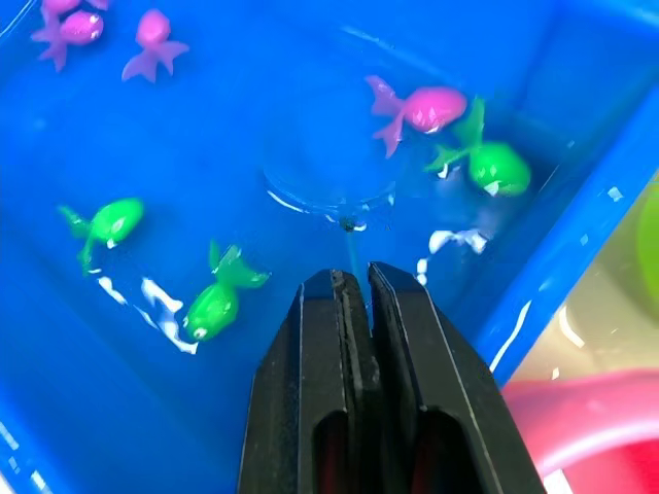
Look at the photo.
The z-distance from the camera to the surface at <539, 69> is 6in.
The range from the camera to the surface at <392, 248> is 6in.
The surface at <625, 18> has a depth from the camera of 5in.
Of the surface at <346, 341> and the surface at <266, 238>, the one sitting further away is the surface at <266, 238>.
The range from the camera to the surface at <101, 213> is 7in.
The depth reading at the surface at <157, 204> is 7in.
